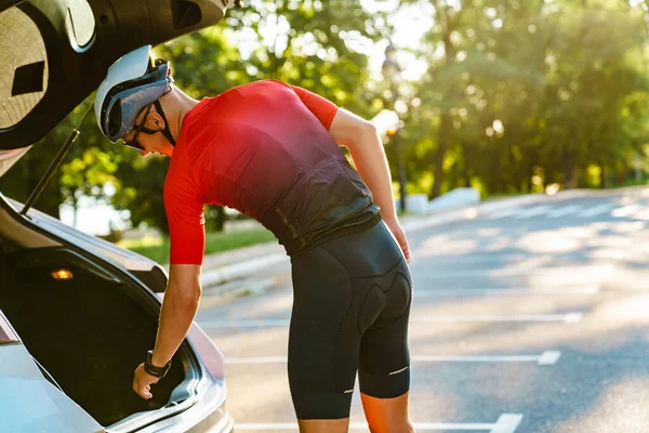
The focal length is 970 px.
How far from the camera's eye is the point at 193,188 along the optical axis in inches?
109

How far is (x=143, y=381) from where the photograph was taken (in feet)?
9.65

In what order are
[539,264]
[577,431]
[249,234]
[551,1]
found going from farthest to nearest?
[551,1], [249,234], [539,264], [577,431]

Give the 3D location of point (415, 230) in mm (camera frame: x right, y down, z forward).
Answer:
(2364, 350, 25031)

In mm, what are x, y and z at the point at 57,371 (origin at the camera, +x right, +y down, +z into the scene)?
(-1025, 597, 3721)

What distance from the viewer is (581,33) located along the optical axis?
4972 cm

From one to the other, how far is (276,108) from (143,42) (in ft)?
2.45

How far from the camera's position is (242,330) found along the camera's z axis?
9.87 meters

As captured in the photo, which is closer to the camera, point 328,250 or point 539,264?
point 328,250

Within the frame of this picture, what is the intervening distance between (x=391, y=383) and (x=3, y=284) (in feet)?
5.38

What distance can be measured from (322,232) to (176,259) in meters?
0.42

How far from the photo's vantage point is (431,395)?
6.44 m

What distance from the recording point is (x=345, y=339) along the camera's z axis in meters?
2.80

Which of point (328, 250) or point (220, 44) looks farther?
point (220, 44)

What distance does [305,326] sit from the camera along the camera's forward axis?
279cm

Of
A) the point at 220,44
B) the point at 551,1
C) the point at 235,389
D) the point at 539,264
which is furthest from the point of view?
the point at 551,1

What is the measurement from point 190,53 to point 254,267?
11.8 m

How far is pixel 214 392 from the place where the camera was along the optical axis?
131 inches

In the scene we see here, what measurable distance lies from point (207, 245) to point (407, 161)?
43.9 meters

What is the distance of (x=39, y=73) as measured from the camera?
3318mm

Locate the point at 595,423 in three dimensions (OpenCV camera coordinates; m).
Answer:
(1.52, 1.16, 5.44)

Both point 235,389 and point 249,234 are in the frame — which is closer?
point 235,389

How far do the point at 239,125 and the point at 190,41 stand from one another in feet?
71.1
